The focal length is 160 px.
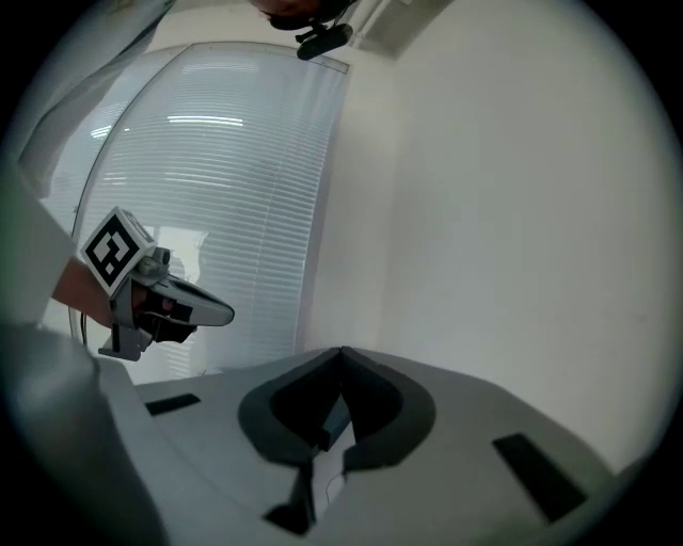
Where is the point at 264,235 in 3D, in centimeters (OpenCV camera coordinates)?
(-24.9, -11.7, 47.9)

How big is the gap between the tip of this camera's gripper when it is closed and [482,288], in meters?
0.332

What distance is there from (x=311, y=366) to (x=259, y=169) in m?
0.624

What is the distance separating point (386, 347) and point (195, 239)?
2.377 feet

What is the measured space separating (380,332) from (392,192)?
1.846 ft

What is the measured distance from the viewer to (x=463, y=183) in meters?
0.317

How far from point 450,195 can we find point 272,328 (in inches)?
25.61

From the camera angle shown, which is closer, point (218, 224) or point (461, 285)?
point (461, 285)

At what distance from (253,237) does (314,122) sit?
55.4 cm

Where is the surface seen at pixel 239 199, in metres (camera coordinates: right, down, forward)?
(-0.334, -0.234, 0.449)

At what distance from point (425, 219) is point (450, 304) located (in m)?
0.258

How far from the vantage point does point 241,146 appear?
0.440 meters

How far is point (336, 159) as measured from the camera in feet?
1.785

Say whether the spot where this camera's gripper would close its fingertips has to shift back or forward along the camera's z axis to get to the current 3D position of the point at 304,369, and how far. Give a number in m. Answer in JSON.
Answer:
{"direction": "back", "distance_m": 0.032}

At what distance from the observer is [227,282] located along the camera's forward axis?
0.437 meters

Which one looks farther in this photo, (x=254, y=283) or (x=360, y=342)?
(x=360, y=342)

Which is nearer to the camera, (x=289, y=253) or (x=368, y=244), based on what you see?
(x=289, y=253)

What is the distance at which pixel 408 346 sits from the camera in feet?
1.427

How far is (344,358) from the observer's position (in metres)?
0.096

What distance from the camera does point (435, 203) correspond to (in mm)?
401

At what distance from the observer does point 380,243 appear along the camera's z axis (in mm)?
592

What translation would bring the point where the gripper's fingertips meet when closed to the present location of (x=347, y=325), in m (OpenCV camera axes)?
(0.025, 0.131, 0.424)

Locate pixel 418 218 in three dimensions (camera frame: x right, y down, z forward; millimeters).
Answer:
(240, -168, 464)

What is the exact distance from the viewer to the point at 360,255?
0.559 meters

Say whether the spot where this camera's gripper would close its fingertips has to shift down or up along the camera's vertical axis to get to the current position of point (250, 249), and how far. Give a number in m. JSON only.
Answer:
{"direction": "up", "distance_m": 0.124}
